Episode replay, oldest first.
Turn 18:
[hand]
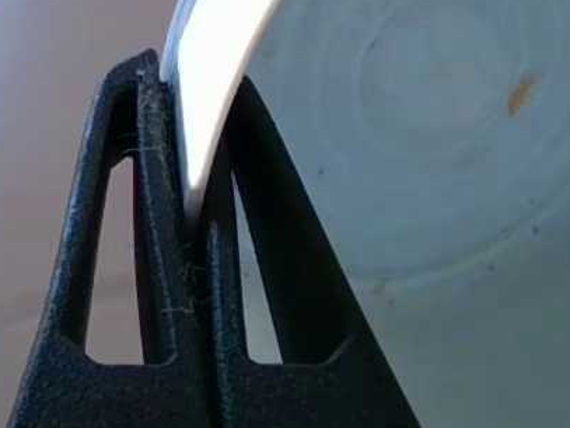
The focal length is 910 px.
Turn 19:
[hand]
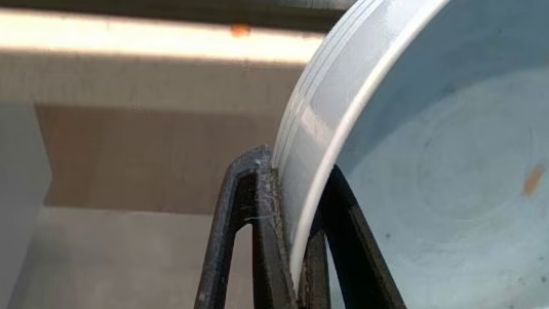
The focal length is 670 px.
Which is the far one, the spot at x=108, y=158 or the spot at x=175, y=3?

the spot at x=108, y=158

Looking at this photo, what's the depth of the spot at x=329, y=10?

approx. 14.1 inches

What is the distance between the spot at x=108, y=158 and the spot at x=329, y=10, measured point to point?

approx. 45.3 inches

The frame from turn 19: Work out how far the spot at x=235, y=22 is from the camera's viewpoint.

approx. 14.5 inches

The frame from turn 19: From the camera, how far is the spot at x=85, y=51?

approx. 13.7 inches

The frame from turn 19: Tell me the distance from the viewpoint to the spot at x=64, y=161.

approx. 56.2 inches

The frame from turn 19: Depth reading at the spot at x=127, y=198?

approx. 53.5 inches

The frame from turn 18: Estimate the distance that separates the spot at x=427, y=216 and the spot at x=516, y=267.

approx. 0.9 inches

